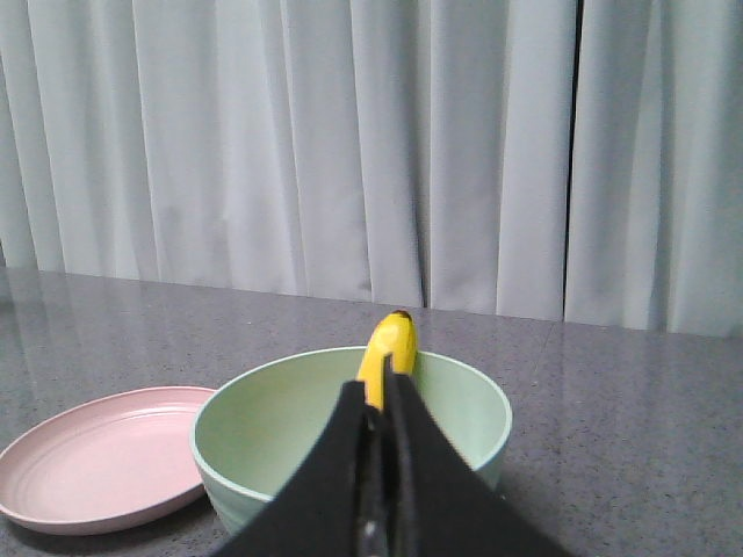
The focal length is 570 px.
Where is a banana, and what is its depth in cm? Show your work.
Pixel: (394, 341)
Opposite edges: (364, 351), (415, 368)
Span in the image = √((415 − 364)² + (368 − 351)²) = 54 px
Real span ≈ 4.0 cm
Distance = focal length × real span / span in the image = 570 × 4.0 / 54 = 42.2 cm
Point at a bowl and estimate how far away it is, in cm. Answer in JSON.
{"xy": [291, 431], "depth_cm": 43.5}
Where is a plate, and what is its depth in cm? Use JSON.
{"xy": [94, 458], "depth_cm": 49.3}
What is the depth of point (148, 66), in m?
0.948
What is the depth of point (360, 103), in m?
0.813
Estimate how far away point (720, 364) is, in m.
0.632
